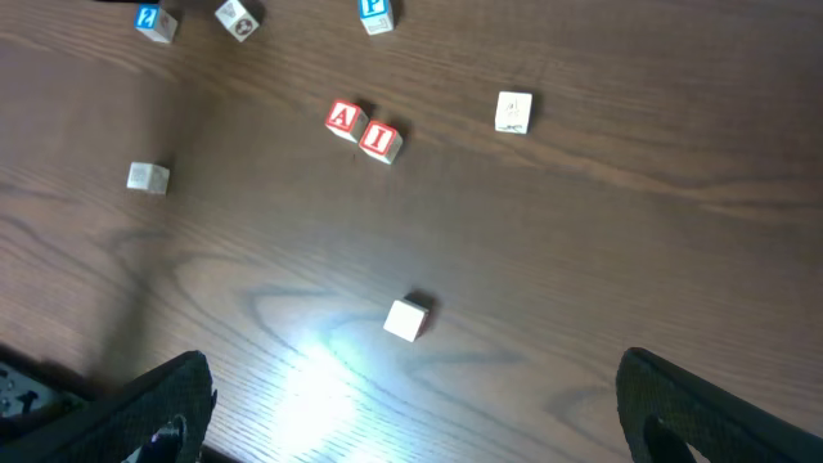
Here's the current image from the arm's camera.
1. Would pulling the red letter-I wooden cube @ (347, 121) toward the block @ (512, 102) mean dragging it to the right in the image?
Yes.
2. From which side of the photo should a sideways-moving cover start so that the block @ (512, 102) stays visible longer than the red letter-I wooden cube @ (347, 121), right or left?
Left.
